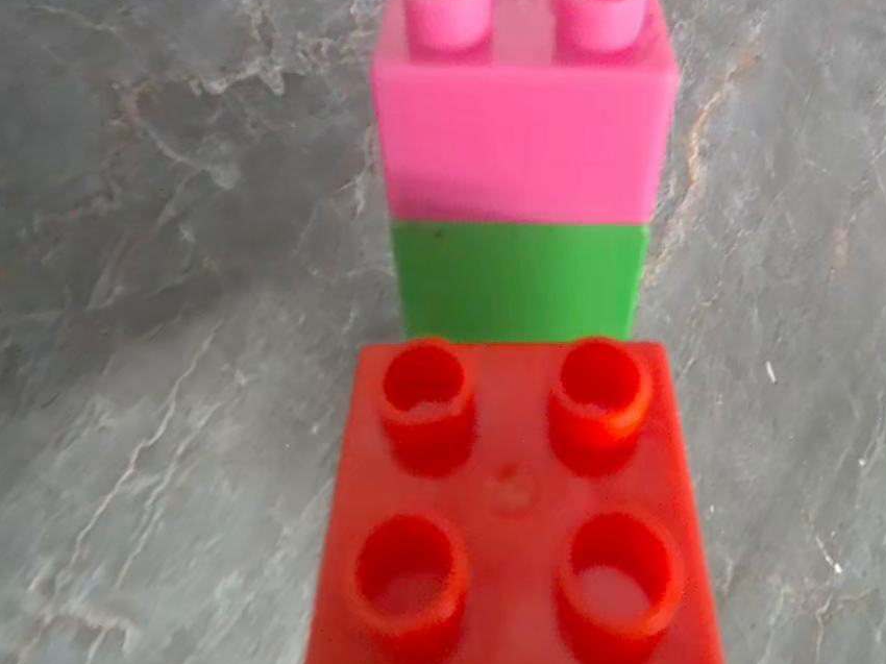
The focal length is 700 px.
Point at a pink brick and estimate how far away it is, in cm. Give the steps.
Pixel: (519, 127)
Edges: (372, 75), (676, 83)
Size in pixels = sqrt((676 - 372)^2 + (83 - 75)^2) = 304 px
Physical size ≈ 3.1 cm
Depth = focal length * physical size / size in pixels = 700 * 3.1 / 304 = 7.1 cm
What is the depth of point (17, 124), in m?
0.130
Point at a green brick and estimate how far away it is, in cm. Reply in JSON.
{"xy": [491, 284], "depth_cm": 9.1}
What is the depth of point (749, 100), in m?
0.293
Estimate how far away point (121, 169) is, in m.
0.141
